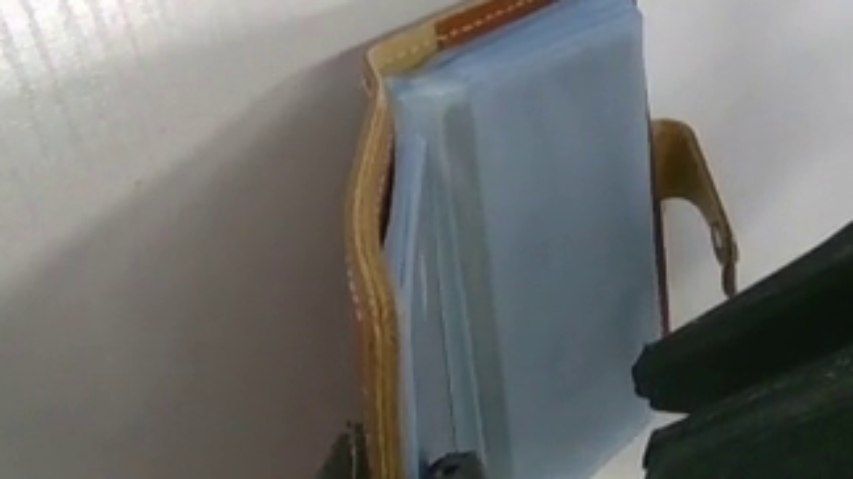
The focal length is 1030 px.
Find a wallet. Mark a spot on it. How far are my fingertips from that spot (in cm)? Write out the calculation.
Where the fingertips would meet: pixel (428, 474), depth ≈ 14.9 cm
Wallet: pixel (514, 175), depth ≈ 18.2 cm
Forward = object depth - fingertip depth = 18.2 - 14.9 = 3.3 cm
Right of the fingertips ≈ 1.4 cm
Down from the fingertips ≈ -4.9 cm
Distance = sqrt(forward^2 + right^2 + down^2) = sqrt(3.3^2 + 1.4^2 + (-4.9)^2) = 6.1 cm
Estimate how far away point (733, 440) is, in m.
0.172
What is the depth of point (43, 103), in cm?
14.7
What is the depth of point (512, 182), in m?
0.182
